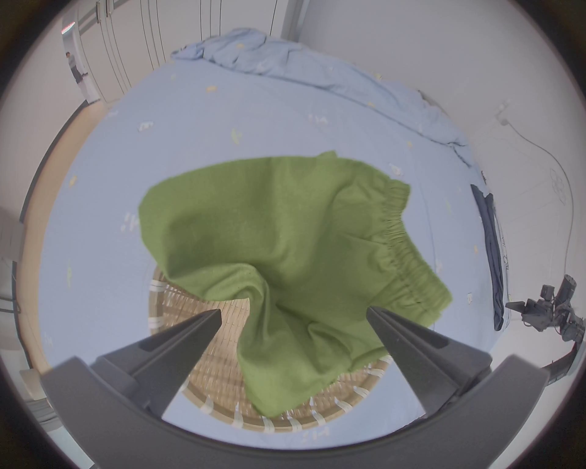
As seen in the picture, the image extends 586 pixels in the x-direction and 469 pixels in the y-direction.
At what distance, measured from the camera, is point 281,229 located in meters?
0.143

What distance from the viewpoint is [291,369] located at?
9.8 cm

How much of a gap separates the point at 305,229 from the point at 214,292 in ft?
0.314

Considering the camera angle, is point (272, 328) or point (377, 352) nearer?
point (272, 328)

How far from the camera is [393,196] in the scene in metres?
0.149

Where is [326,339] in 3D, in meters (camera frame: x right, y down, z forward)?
(0.035, 0.107, 0.141)

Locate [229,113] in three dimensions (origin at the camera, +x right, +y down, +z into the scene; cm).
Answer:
(-13.5, -26.0, 27.4)

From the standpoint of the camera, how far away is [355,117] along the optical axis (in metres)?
0.363

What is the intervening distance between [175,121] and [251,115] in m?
0.172

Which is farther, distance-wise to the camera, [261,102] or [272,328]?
[261,102]

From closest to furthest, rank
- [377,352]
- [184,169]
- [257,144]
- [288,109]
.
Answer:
[377,352] → [184,169] → [257,144] → [288,109]

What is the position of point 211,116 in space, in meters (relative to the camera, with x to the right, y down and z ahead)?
(-0.172, -0.250, 0.264)

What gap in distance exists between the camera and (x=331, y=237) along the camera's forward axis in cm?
16.2

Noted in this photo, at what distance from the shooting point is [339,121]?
0.338 meters

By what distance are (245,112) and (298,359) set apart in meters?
0.420

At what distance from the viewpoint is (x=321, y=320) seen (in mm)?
152

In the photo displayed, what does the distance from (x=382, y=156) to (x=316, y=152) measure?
186 millimetres

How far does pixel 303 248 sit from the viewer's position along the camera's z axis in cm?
15.0

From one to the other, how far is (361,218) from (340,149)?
22.2 cm

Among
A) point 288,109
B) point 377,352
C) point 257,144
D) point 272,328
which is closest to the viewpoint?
point 272,328

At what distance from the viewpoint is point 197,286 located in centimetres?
10.2

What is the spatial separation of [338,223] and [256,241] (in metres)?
0.085
